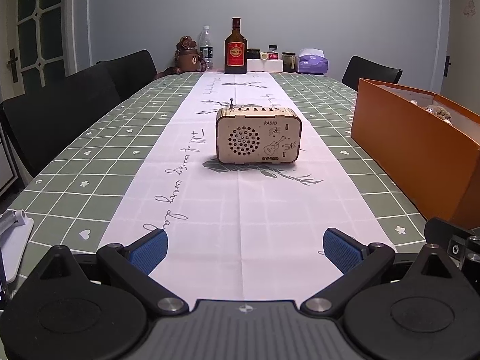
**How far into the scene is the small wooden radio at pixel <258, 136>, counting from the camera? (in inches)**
13.1 in

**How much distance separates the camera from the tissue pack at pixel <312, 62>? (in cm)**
110.1 cm

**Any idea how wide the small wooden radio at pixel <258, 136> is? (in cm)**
8.0 cm

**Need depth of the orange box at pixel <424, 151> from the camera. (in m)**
0.257 m

